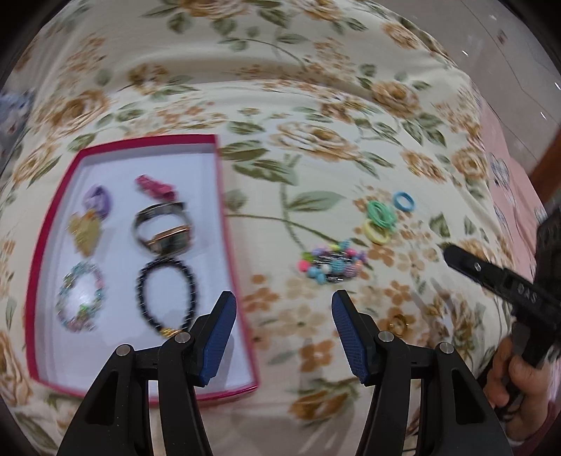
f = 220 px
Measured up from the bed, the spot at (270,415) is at 17 mm.
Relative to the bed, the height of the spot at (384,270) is 0 mm.
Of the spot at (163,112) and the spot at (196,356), the spot at (163,112) is lower.
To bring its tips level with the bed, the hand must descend 50 mm.
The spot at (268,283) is 0 mm above the bed.
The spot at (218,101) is 26 mm above the bed.
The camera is 176 mm above the bed.
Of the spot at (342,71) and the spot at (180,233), the spot at (342,71) is higher.
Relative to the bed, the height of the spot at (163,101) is 31 mm.
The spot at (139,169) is 16 mm above the bed.
